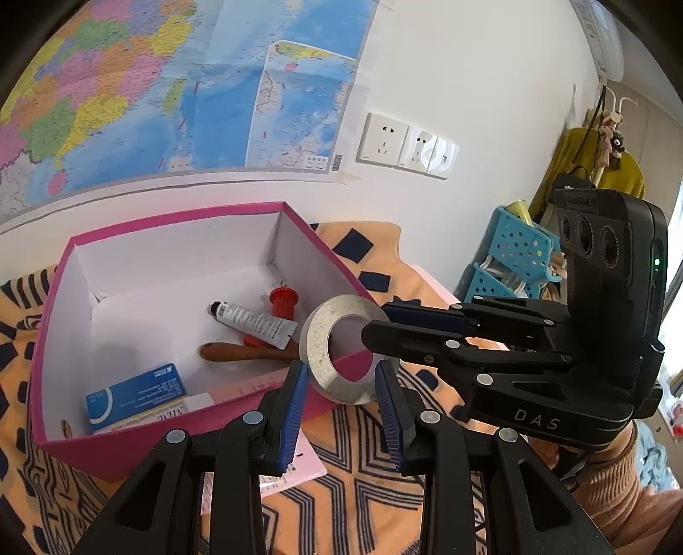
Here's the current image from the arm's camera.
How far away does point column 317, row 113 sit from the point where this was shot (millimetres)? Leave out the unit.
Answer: 300
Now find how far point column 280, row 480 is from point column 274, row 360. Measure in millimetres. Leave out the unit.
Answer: 130
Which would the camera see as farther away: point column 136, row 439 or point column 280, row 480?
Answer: point column 280, row 480
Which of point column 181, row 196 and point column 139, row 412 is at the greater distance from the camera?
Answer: point column 181, row 196
